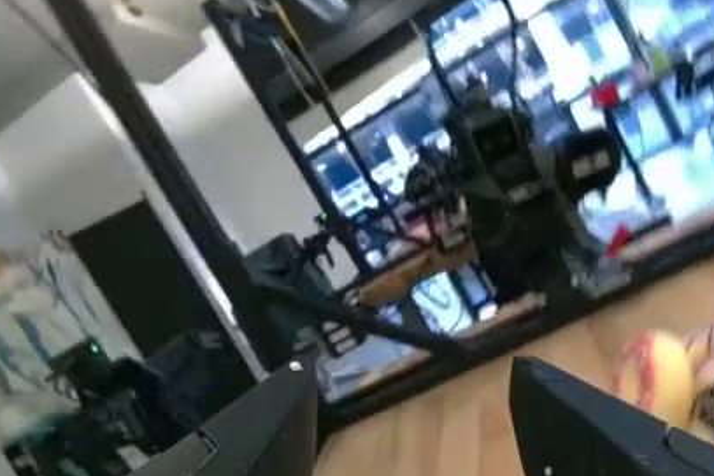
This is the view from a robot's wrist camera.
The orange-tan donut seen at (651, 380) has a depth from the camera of 385 millimetres.
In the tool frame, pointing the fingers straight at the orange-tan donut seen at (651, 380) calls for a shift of 179 millimetres to the right and 137 millimetres down.
